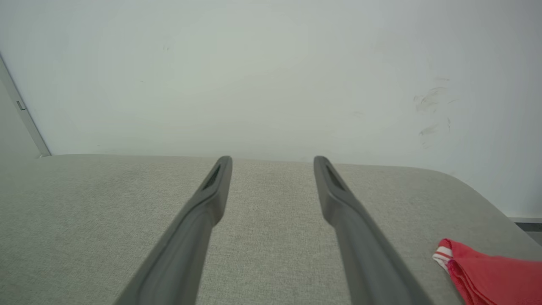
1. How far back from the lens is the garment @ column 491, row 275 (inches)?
7.7in
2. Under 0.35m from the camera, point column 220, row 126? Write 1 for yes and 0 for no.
0
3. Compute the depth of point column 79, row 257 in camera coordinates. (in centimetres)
24.8cm
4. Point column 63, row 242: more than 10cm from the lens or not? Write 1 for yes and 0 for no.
1
